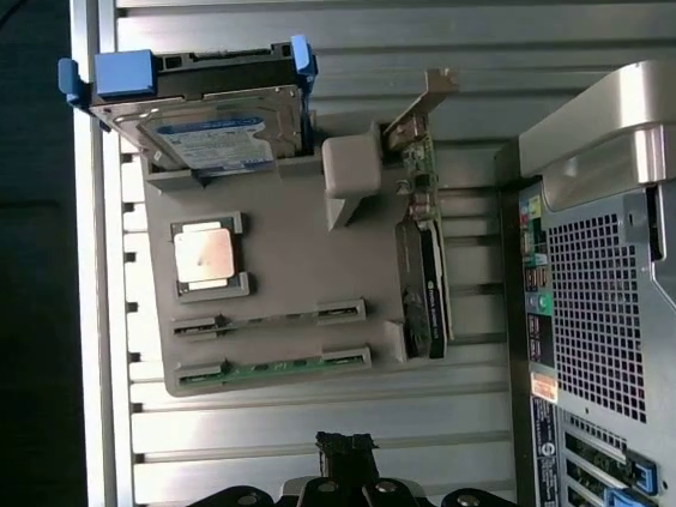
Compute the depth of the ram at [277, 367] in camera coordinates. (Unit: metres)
about 0.349 m
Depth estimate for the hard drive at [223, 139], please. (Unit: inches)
about 11.2 in
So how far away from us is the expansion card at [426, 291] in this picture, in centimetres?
about 30.0 cm
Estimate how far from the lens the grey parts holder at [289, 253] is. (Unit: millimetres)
about 369 mm
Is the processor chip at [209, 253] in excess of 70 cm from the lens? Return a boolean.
false
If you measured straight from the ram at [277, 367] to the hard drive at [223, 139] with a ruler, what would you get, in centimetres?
about 16.8 cm
